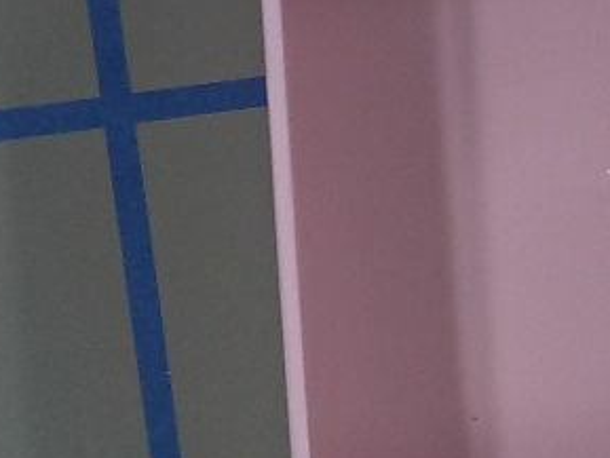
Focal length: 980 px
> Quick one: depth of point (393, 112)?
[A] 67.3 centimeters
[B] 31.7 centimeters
B
